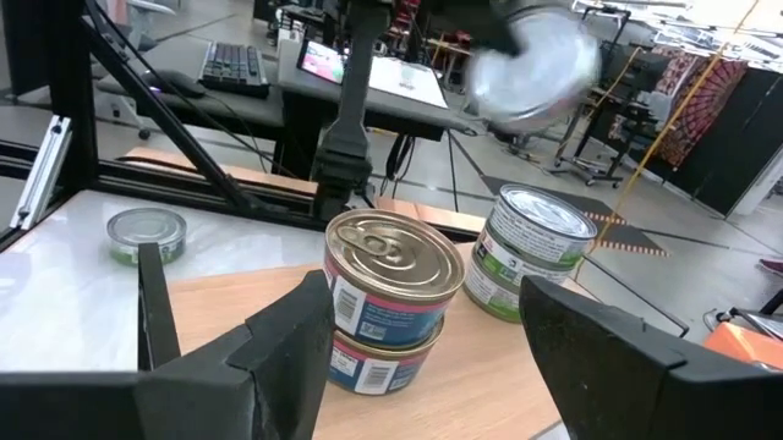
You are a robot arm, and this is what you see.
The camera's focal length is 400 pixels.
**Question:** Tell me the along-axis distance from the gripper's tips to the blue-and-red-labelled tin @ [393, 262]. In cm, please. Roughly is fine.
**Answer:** 11 cm in the pointing direction.

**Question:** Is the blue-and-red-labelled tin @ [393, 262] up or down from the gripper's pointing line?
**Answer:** Shift down.

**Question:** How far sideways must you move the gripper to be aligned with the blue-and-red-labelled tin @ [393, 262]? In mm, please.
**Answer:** Roughly 14 mm to the left.

